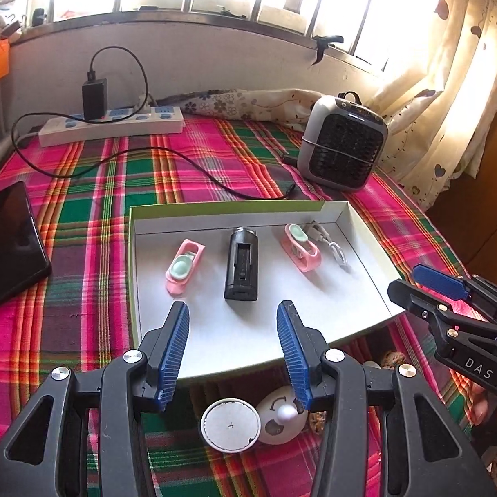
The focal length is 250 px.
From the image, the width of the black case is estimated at 2.5cm.
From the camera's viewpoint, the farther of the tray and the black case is the tray.
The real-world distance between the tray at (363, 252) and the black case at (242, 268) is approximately 15.2cm.
